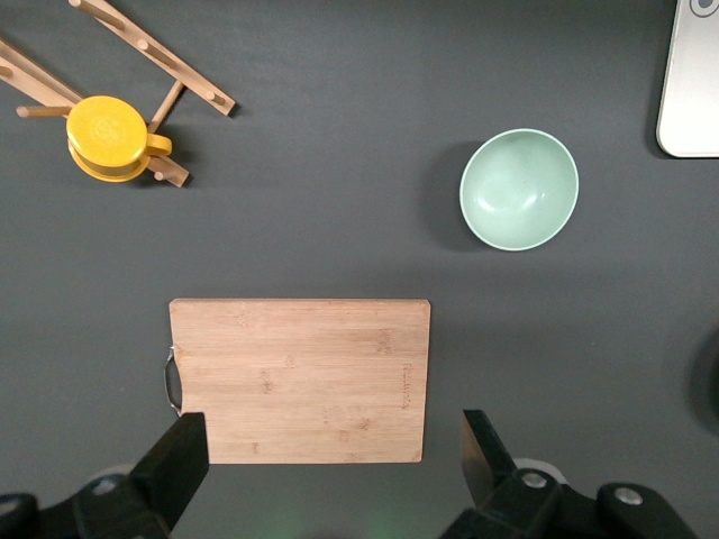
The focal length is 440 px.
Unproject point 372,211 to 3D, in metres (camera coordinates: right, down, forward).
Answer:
(0.012, -0.077, 0.539)

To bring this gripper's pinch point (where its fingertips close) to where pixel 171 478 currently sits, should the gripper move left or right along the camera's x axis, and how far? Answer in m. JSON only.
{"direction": "left", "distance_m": 0.044}

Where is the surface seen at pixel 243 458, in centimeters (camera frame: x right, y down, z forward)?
(-16.8, 25.9, 60.7)

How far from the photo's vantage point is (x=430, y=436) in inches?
24.44

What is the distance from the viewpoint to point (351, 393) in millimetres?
585

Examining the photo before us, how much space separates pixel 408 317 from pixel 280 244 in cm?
18.7

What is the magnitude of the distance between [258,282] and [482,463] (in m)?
0.468

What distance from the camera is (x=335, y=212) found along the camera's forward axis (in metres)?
0.538

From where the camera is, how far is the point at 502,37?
49.5cm

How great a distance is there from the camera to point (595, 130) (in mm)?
524

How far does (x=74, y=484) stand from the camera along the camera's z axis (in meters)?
0.621

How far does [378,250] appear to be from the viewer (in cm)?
55.2

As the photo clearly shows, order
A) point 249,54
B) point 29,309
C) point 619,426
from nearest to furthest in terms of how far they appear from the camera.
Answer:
point 249,54, point 29,309, point 619,426

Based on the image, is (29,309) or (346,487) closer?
(29,309)

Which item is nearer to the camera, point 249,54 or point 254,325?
point 249,54

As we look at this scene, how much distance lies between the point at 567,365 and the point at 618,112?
332 mm

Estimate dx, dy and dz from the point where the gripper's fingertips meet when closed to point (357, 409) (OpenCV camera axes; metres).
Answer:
(0.003, 0.121, 0.427)

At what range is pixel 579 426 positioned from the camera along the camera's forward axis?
62.6 centimetres

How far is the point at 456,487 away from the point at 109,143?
0.629 meters

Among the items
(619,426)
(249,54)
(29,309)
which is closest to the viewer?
(249,54)

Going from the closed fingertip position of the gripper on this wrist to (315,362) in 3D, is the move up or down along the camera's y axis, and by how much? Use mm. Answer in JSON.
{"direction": "down", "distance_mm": 53}

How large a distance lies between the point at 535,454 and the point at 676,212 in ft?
1.256

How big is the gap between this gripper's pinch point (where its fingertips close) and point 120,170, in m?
0.397

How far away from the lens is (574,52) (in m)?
0.502

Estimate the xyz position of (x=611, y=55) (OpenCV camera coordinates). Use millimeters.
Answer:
(290, -255, 504)

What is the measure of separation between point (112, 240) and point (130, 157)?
160 millimetres

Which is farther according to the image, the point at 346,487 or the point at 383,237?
the point at 346,487
